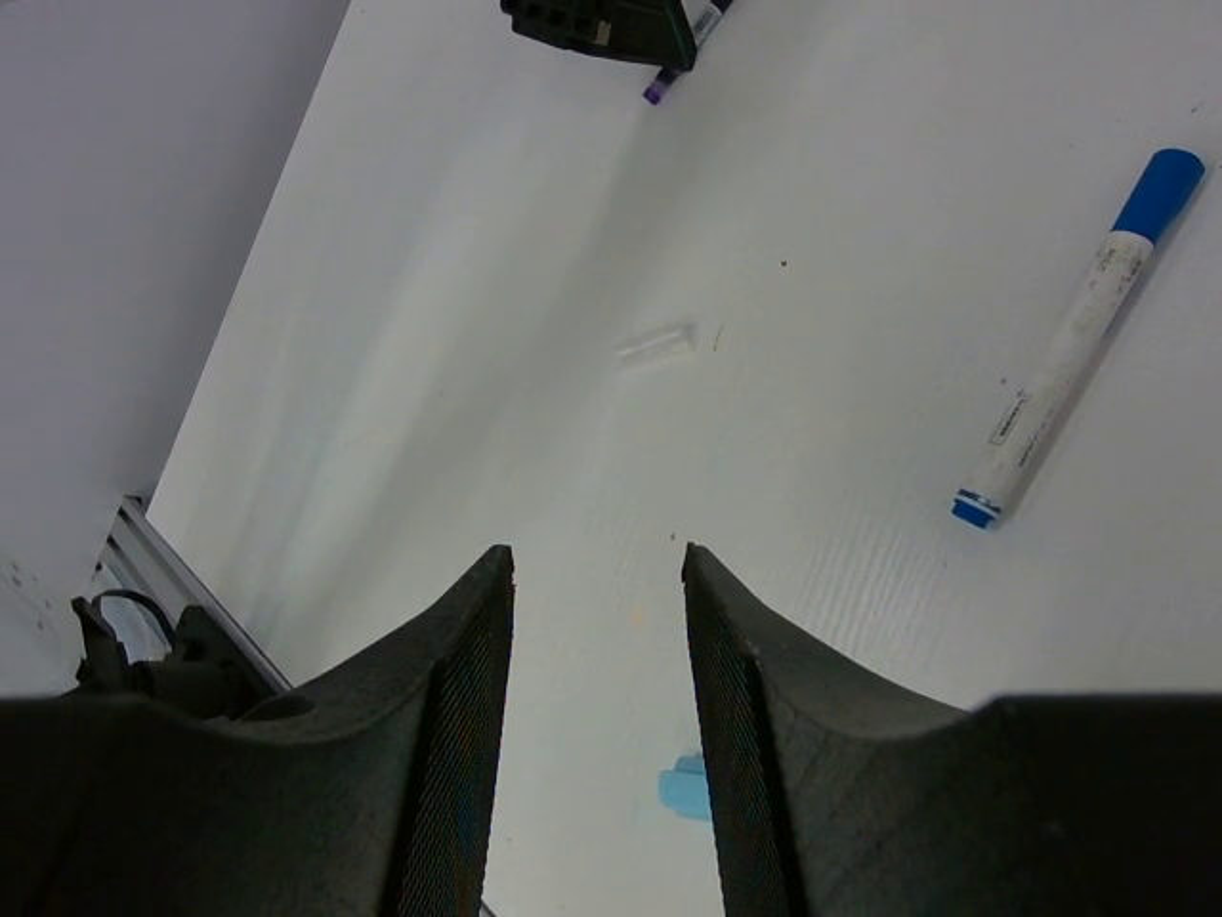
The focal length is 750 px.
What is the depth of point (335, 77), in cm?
66.6
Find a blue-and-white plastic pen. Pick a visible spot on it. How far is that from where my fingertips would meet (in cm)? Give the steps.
Where the fingertips would meet: at (597, 564), depth: about 14.9 cm
Blue-and-white plastic pen: at (1165, 190), depth: about 25.1 cm
Ahead = object depth - fingertip depth = 25.1 - 14.9 = 10.2 cm
Right of the fingertips: about 19.2 cm
Down from the fingertips: about -11.3 cm
Distance = sqrt(ahead^2 + right^2 + down^2) = sqrt(10.2^2 + 19.2^2 + (-11.3)^2) = 24.5 cm
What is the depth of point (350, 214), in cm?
59.4
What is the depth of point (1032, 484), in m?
0.27
